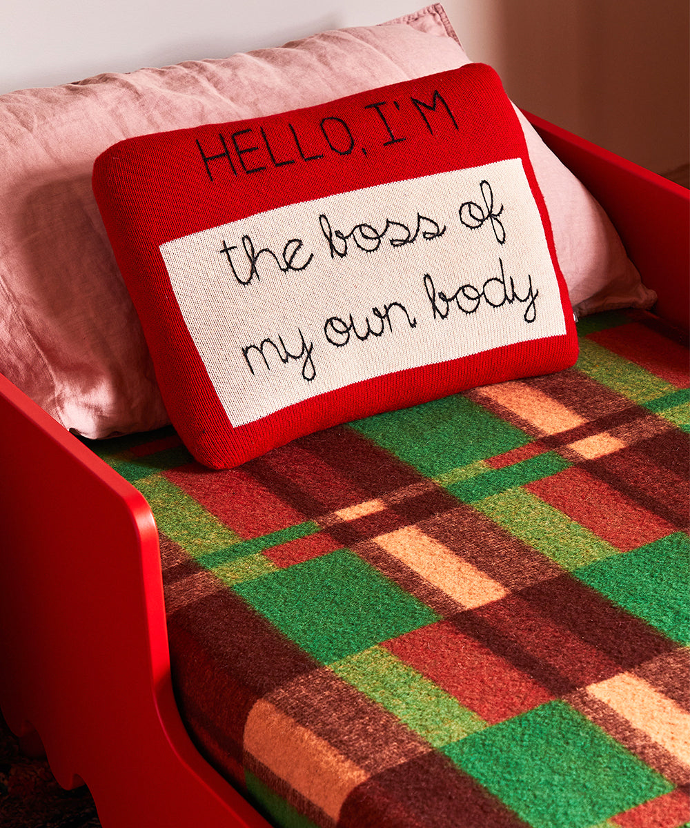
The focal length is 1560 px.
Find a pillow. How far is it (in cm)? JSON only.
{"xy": [338, 259], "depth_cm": 153.9}
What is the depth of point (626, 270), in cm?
180.5
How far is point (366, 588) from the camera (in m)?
1.376
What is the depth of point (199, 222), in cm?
150.2
